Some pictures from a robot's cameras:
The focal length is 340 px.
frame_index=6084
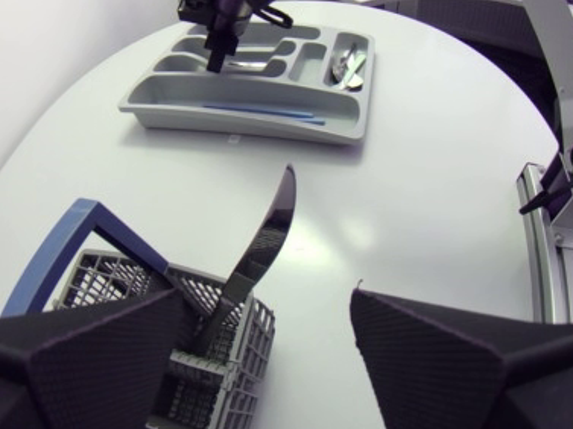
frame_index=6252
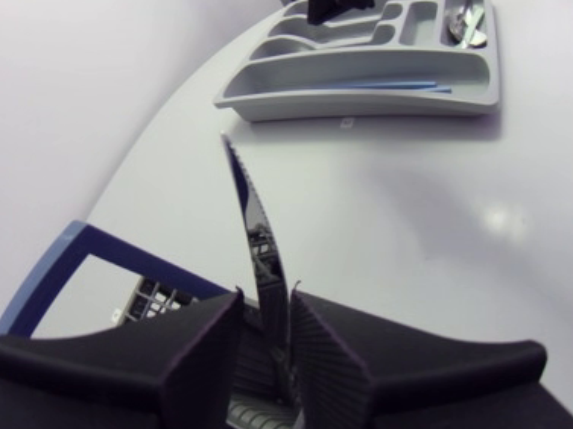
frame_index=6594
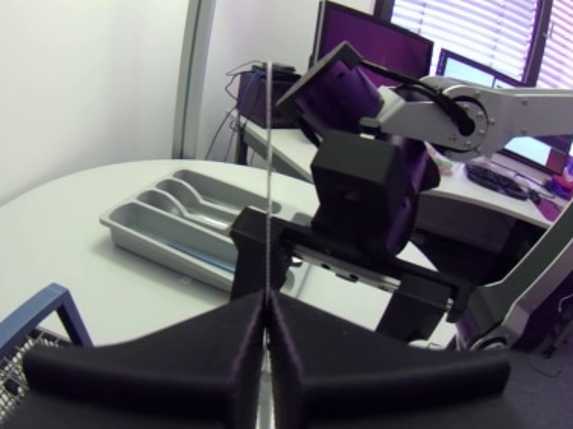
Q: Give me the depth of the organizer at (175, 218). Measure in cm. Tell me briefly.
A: Somewhere near 59.1 cm.
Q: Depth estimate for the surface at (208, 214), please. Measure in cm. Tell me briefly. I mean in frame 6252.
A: Approximately 41.7 cm.
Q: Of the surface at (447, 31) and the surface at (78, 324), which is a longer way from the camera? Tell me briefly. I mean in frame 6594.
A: That's the surface at (447, 31).
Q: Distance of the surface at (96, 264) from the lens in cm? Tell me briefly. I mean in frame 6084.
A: It's roughly 23.7 cm from the lens.
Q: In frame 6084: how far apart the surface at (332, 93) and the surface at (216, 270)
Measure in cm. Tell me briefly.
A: Roughly 28.1 cm in a straight line.
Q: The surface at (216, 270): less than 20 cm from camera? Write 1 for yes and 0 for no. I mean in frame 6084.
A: 0
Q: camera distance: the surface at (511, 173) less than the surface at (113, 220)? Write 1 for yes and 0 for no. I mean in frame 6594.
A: 0
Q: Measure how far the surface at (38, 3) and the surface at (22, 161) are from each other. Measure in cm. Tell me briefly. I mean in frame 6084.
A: About 37.1 cm apart.
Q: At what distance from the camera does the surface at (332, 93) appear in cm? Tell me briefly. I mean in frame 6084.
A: That's 45.1 cm.
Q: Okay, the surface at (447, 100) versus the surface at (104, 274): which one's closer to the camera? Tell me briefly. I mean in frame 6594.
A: That would be the surface at (447, 100).
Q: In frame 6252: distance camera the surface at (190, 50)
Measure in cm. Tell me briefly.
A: 78.3 cm, roughly.
